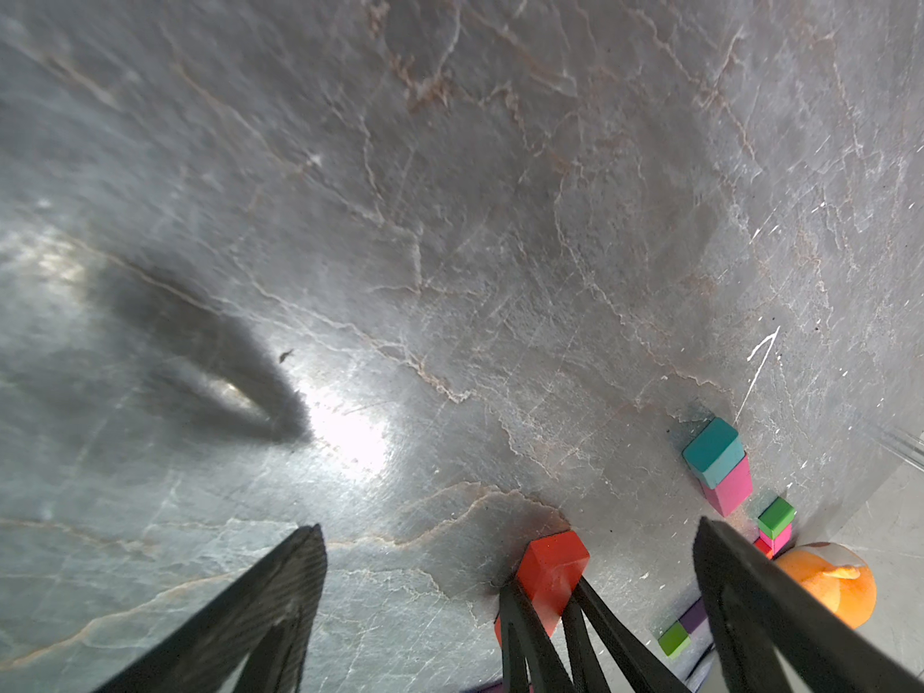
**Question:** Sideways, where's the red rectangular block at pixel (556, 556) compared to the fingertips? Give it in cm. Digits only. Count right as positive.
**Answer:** 2.1

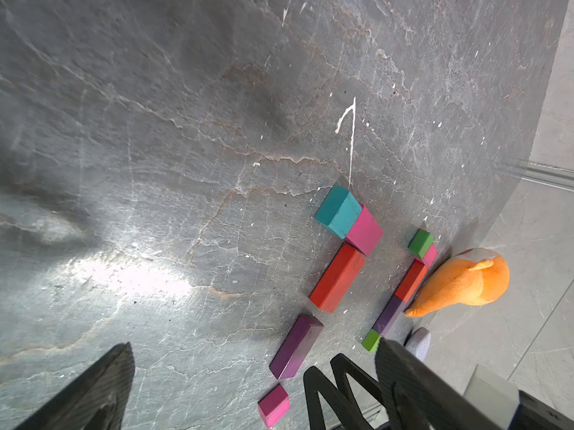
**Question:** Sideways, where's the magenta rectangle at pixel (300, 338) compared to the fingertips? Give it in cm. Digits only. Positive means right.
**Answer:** 4.2

